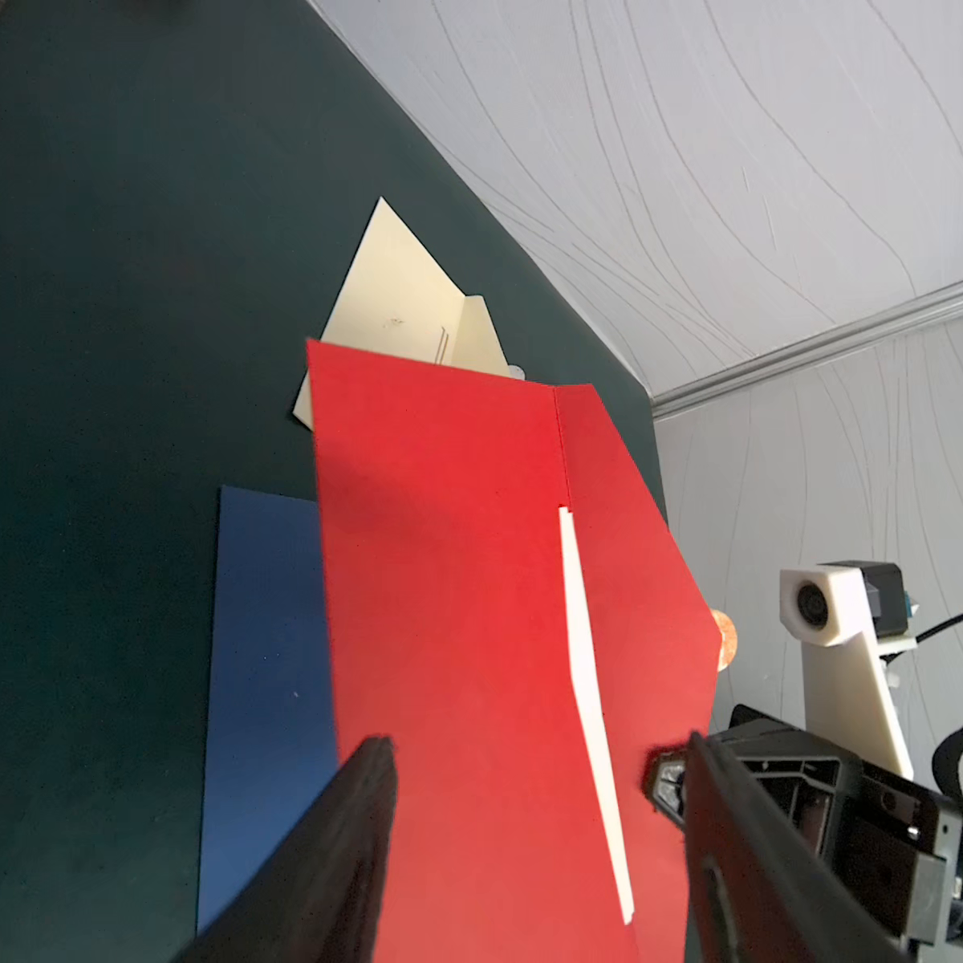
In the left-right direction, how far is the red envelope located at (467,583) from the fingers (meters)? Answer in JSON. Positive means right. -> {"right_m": -0.024}
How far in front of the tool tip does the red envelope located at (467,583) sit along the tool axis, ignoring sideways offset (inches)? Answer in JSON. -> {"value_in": 2.8}
